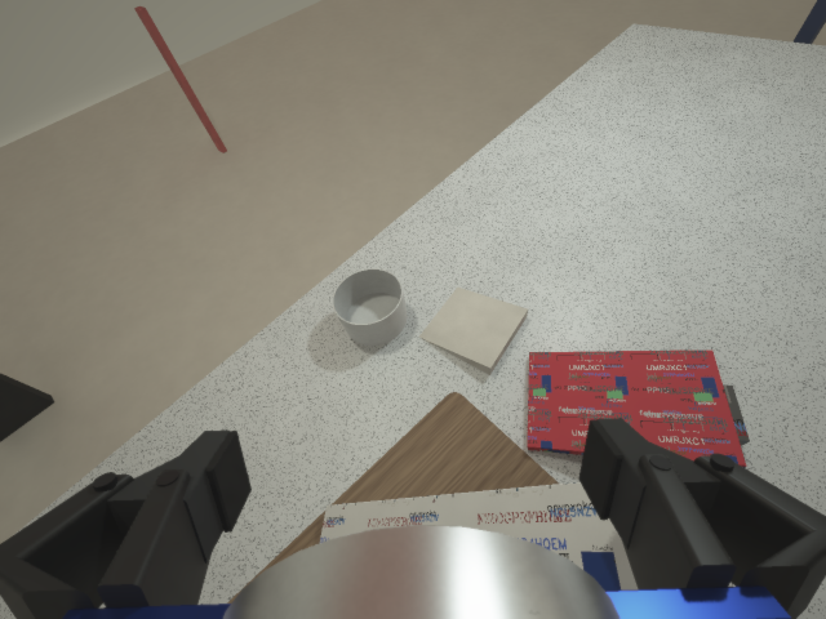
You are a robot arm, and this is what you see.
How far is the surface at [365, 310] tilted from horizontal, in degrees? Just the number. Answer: 0
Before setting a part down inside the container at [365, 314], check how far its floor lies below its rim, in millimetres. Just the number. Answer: 38
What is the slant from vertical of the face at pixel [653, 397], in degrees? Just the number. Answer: 76
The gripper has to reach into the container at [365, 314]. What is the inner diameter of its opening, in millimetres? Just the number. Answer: 69
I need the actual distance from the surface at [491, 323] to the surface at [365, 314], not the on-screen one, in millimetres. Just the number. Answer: 135
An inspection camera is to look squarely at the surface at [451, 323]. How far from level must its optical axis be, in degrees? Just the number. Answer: 80
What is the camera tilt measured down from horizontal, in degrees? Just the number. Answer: 53
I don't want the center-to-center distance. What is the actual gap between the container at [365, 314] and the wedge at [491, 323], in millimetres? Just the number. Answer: 20
